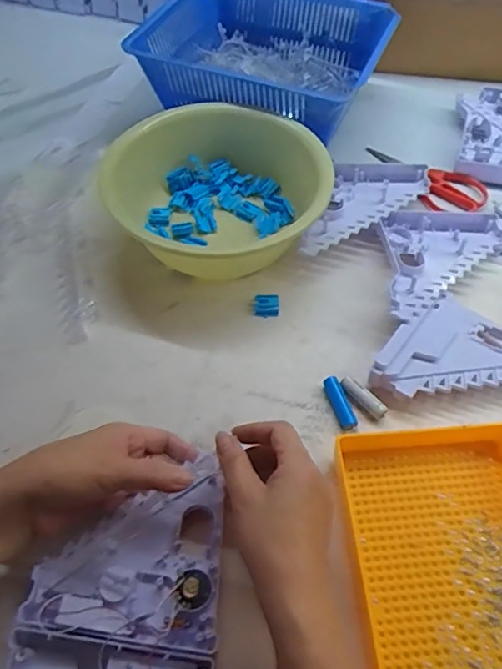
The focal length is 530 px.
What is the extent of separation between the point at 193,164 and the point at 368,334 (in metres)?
0.293

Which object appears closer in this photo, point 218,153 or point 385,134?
point 218,153

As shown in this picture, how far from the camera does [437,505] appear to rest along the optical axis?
0.423 metres

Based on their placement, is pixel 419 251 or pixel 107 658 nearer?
pixel 107 658

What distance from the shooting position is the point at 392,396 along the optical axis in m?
0.482

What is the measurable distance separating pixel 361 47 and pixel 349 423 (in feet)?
1.804

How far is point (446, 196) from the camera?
66.1 centimetres

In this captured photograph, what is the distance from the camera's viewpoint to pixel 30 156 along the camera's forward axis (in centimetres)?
67.4

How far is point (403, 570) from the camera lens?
0.395 metres

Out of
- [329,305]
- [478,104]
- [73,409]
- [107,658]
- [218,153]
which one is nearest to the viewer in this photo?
[107,658]

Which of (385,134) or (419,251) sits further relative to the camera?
(385,134)

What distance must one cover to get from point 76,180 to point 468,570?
563mm

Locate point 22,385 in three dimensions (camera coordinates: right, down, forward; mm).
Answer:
(-212, 48, 492)

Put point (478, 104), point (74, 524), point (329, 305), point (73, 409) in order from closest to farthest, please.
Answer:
point (74, 524)
point (73, 409)
point (329, 305)
point (478, 104)

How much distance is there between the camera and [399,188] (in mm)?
615

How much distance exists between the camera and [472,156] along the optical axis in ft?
2.149

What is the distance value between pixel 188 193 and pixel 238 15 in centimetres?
33.3

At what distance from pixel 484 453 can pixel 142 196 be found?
45.1 cm

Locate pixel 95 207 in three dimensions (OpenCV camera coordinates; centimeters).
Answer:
(-17.6, -14.4, 59.9)

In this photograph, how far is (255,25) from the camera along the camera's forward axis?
77.0cm

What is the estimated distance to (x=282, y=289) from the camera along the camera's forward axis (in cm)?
56.2

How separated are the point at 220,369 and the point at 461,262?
0.278 metres

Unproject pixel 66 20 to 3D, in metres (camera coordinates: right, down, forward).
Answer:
(-0.310, -0.527, 0.888)
